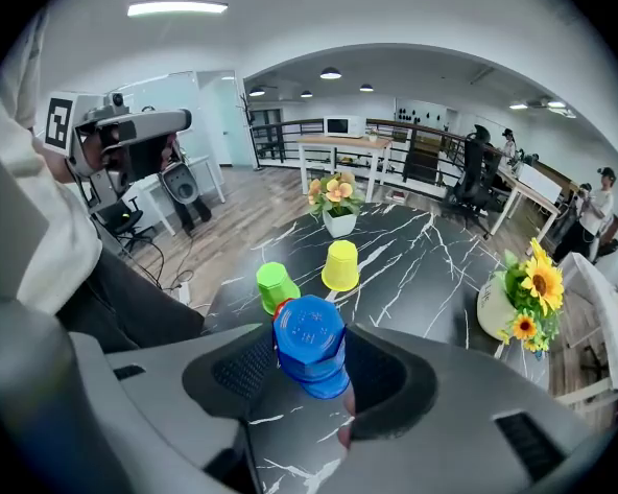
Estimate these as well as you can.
Please tell me the depth of point column 366, row 228 as seen from the camera.
A. 78cm
B. 42cm
Answer:
B. 42cm
Point column 239, row 217 is how far from the camera?
A. 405cm
B. 1808cm
C. 192cm
D. 856cm
Answer:
C. 192cm
Find the depth of point column 235, row 169.
A. 365cm
B. 241cm
Answer:
A. 365cm
how much behind point column 237, row 241 is point column 310, row 121
A. 90cm
B. 182cm
Answer:
A. 90cm
